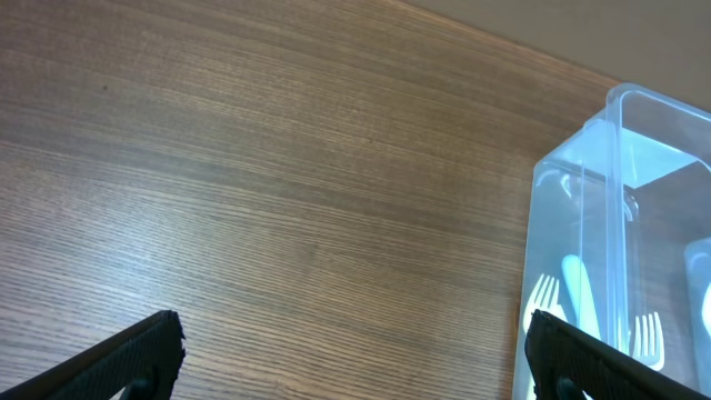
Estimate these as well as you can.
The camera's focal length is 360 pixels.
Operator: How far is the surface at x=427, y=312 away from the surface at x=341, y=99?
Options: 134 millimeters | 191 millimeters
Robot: 191 millimeters
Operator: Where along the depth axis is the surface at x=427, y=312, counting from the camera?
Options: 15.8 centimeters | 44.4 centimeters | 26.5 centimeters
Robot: 26.5 centimeters
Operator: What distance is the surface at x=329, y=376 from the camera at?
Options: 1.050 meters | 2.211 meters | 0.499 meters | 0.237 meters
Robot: 0.237 meters
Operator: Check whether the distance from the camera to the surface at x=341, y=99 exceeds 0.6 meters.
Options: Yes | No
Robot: No
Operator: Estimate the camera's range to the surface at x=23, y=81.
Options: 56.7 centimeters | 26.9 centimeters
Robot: 26.9 centimeters
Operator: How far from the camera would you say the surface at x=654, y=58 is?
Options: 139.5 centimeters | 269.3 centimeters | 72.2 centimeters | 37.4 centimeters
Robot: 37.4 centimeters
